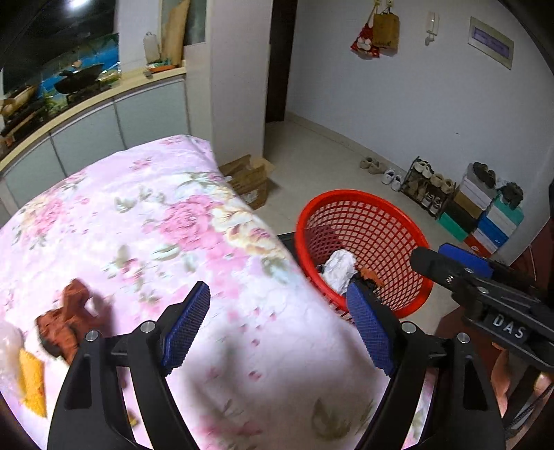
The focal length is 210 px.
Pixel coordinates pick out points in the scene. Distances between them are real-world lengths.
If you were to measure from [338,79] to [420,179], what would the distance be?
3.808 feet

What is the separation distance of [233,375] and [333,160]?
1788mm

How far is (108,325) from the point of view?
14.0cm

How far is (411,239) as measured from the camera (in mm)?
289

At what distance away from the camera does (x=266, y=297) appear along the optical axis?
0.576ft

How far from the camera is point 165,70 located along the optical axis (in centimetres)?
74.9

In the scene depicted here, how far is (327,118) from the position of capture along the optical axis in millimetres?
1928

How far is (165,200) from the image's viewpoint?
9.78 inches

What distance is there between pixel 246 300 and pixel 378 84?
6.366 feet

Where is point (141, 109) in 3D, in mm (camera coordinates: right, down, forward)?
(-657, -587, 766)

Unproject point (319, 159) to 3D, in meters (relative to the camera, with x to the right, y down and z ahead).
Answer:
(0.358, -0.585, 1.677)

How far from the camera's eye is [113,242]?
0.654ft

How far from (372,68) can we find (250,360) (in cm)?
201.8

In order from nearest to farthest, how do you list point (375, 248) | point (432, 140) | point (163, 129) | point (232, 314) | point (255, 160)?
point (232, 314), point (375, 248), point (163, 129), point (255, 160), point (432, 140)

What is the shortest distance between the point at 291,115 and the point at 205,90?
1678 millimetres

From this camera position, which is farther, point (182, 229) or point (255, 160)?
point (255, 160)

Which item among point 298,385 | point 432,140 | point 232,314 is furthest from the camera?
point 432,140

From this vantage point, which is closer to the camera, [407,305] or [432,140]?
[407,305]

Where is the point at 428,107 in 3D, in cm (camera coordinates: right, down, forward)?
(118.2, -95.2, 112.7)

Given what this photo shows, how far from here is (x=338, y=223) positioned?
0.352 m

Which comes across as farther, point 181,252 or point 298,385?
point 181,252

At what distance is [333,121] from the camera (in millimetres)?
1891

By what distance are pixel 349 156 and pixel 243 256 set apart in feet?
6.070
